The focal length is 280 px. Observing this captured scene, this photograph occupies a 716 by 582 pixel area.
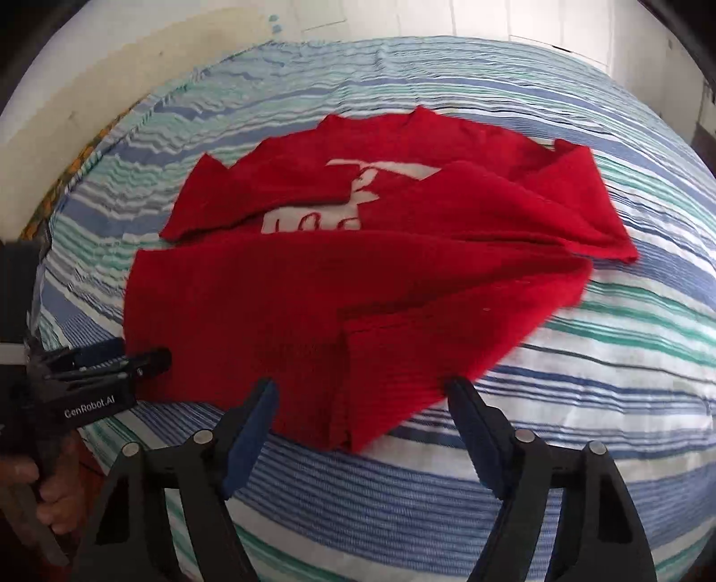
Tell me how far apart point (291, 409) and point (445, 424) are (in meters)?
0.074

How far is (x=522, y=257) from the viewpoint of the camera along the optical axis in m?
0.121

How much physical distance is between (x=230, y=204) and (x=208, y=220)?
0.026 metres

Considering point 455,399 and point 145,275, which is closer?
point 455,399

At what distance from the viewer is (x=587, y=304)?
119mm

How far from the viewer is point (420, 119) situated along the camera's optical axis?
0.260 metres

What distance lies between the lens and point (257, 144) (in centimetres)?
31.4

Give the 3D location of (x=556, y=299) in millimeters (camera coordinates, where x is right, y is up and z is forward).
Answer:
(93, 5, 106)

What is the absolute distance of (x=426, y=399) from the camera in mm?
112

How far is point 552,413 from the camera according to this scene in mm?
100

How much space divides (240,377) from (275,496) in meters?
0.069

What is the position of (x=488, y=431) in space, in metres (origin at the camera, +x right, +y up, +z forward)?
(0.039, -0.037, 0.072)

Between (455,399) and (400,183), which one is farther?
(400,183)

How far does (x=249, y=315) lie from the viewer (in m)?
0.154

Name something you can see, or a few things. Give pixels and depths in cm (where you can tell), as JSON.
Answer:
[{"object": "bed", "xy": [597, 399]}, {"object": "red sweater", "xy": [278, 305], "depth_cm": 15.0}, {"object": "pale headboard", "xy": [112, 90]}, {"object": "white lettering", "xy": [309, 221], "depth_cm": 19.5}]

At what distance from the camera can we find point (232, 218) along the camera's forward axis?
0.723 ft

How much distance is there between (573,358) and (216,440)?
159 millimetres
